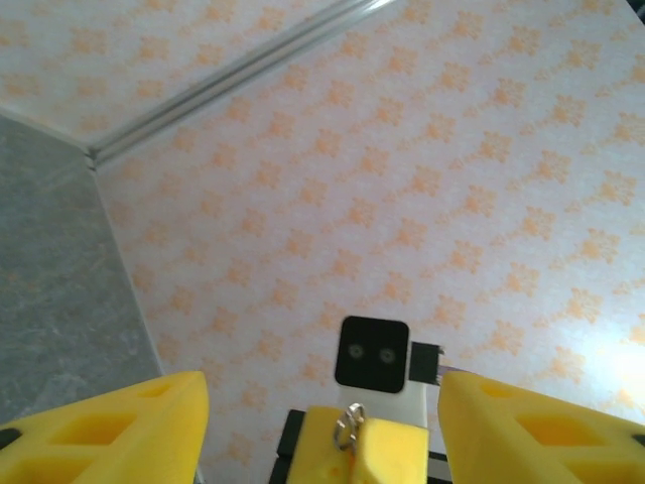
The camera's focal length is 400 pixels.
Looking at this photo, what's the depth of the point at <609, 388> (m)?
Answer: 0.589 m
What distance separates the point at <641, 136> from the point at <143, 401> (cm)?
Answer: 78.4 cm
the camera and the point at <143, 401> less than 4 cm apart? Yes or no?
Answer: no
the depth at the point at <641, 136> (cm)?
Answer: 61.1 cm
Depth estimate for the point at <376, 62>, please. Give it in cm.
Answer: 71.1 cm
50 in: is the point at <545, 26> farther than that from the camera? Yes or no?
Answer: no
